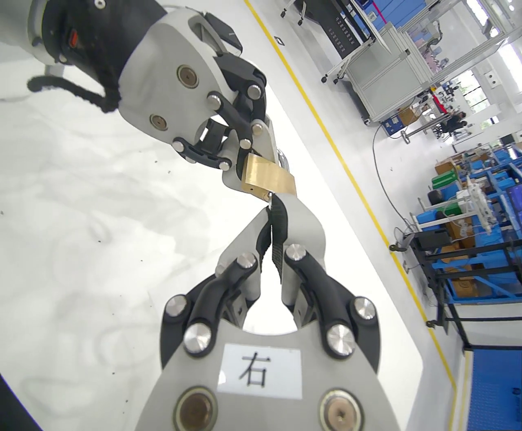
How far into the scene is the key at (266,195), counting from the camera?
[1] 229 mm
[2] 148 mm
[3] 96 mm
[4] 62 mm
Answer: 2
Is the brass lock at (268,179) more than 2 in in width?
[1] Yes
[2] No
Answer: 2
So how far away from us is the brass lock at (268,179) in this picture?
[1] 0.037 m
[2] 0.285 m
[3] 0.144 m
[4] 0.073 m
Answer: 3
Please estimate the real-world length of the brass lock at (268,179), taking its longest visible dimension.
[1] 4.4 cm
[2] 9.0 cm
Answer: 1
